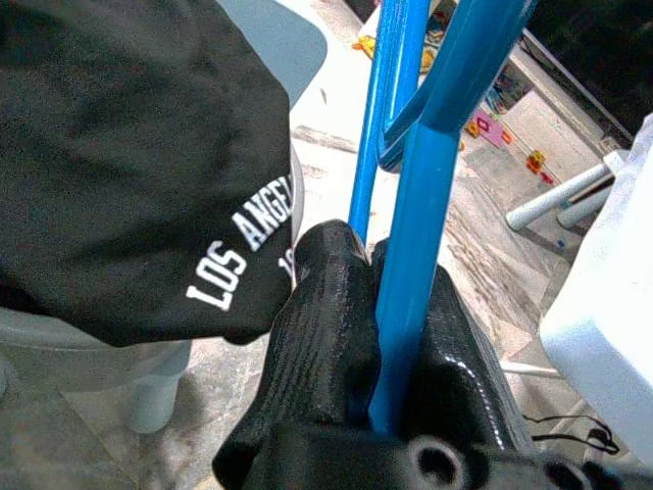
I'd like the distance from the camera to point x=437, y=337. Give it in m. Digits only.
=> 0.063
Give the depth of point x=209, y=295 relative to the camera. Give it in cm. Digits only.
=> 20.4
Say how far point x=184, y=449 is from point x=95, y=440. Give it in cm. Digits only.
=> 14.0
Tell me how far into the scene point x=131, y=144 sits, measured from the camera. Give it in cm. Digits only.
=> 19.7
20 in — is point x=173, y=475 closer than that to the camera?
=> Nope
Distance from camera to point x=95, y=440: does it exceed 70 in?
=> Nope
